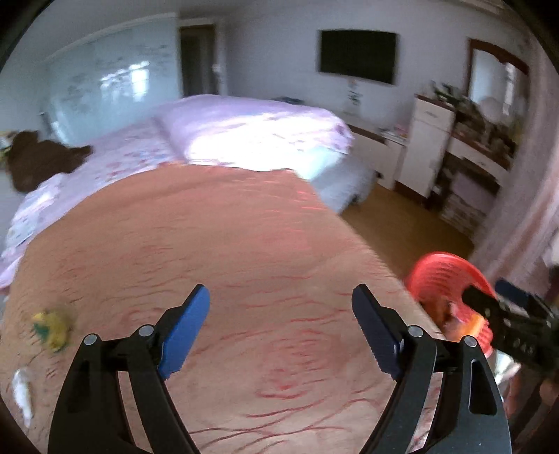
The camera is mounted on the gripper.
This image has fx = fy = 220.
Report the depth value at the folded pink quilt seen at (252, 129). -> ~75.3 cm
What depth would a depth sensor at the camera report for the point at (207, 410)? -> ~11.7 cm
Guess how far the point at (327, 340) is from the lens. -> ~16.9 cm
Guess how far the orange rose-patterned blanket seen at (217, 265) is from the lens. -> ~22.6 cm
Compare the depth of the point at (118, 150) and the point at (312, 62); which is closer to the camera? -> The point at (118, 150)
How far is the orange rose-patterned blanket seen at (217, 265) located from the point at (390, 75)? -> ~205.3 cm
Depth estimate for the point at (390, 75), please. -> ~131.7 cm
